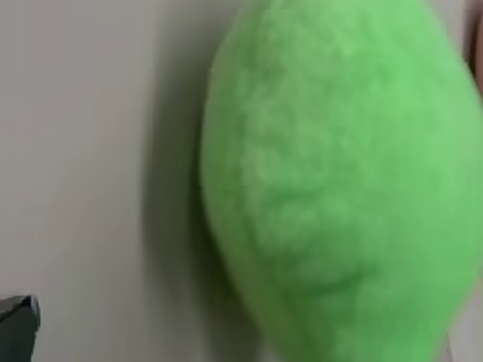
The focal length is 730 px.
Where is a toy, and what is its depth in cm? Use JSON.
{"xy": [349, 184], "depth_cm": 12.1}
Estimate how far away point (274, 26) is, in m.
0.12
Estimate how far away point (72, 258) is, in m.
0.12
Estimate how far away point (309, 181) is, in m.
0.12
